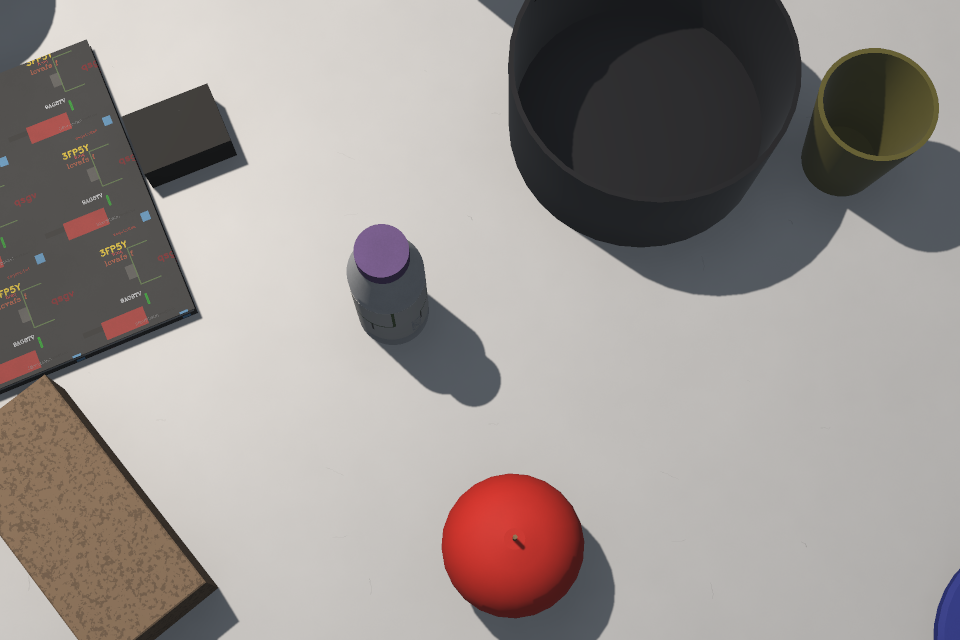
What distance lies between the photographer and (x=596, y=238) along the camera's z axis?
3.008 feet

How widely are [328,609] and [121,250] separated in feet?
0.836

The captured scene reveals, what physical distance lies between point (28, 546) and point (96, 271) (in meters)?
0.176

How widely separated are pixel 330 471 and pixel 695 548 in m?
0.224

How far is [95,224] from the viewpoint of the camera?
91.0 centimetres

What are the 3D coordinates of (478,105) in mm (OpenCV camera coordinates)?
(-1, -138, 942)

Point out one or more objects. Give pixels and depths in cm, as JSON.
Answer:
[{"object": "bottle", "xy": [388, 285], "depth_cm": 79.9}, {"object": "pot", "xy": [648, 110], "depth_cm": 93.8}]

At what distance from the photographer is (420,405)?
894mm

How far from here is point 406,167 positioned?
93.2 centimetres

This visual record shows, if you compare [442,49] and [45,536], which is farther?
[442,49]

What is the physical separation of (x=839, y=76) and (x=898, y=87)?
38 millimetres

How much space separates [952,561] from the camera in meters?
0.873

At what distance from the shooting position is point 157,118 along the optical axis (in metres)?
0.911

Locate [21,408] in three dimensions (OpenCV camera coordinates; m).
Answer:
(-0.265, 0.051, 0.847)

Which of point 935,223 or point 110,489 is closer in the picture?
point 110,489

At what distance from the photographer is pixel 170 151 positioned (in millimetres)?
906

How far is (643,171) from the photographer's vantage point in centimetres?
92.8

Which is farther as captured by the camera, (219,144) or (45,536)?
(219,144)
